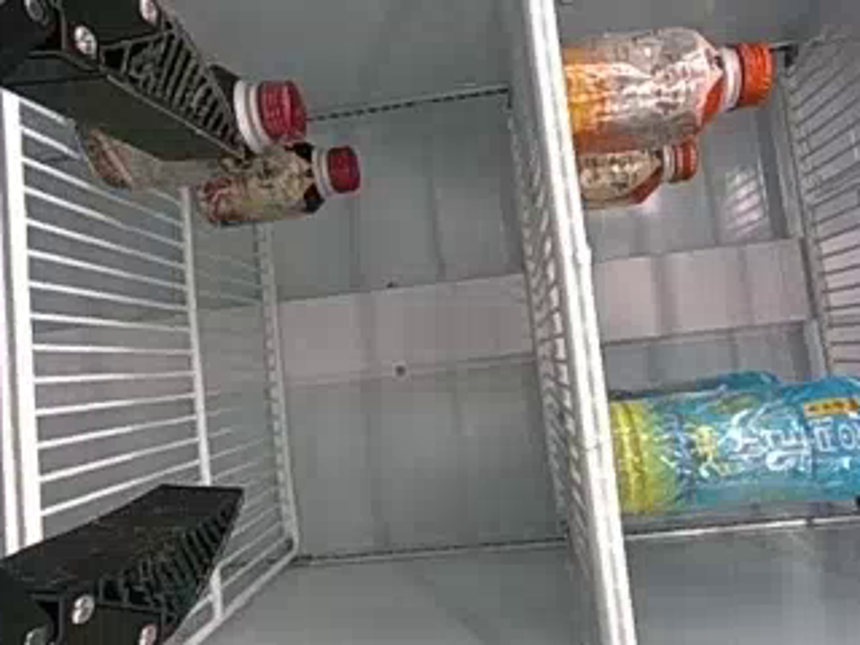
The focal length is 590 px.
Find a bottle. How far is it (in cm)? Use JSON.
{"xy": [812, 442], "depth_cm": 30.4}
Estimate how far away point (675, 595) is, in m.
0.43
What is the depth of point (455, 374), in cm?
62.3
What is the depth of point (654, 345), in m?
0.61
